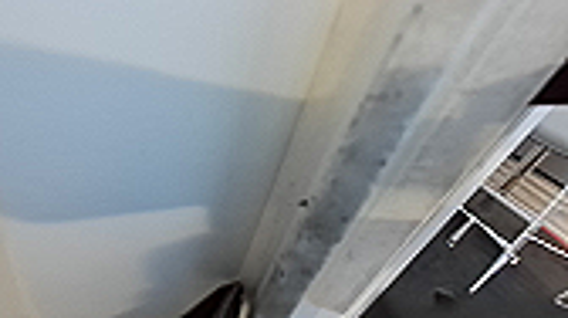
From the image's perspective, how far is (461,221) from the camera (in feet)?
6.313

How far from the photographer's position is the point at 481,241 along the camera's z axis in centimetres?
182.8

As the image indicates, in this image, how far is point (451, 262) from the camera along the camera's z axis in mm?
1619
